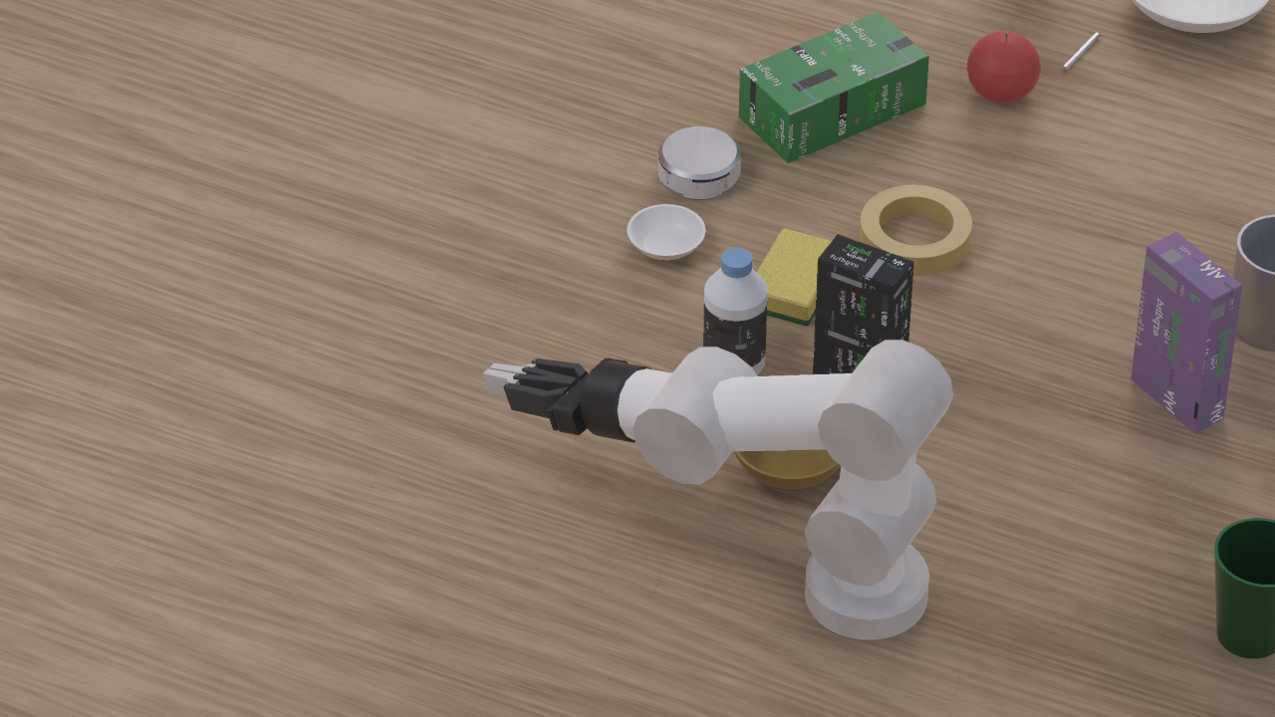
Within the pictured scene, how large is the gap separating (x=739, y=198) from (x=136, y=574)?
78.5cm

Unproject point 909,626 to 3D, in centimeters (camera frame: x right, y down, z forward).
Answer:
(25.0, 24.6, 359.3)

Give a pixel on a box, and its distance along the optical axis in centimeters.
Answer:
(859, 303), 371.9 centimeters

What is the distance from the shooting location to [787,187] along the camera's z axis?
405.7 cm

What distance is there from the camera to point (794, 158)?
4086 millimetres

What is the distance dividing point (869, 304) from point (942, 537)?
231 mm

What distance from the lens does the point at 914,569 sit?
360.7 centimetres

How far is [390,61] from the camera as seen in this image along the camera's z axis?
4210 millimetres

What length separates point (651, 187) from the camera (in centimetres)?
405.7

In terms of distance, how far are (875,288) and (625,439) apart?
29.6 cm

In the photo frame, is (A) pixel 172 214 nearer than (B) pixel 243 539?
No

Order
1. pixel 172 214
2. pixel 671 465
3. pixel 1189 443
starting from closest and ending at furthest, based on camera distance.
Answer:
pixel 671 465 < pixel 1189 443 < pixel 172 214

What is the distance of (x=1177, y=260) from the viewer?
371.0 centimetres

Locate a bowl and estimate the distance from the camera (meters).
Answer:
(665,231), 4.000 meters

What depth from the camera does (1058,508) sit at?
3.714 meters

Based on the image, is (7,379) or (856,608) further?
(7,379)

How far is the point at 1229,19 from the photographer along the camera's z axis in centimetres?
425.8

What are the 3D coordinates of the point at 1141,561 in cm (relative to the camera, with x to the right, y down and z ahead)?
(47.1, 18.9, 366.3)

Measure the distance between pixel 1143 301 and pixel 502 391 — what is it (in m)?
0.624
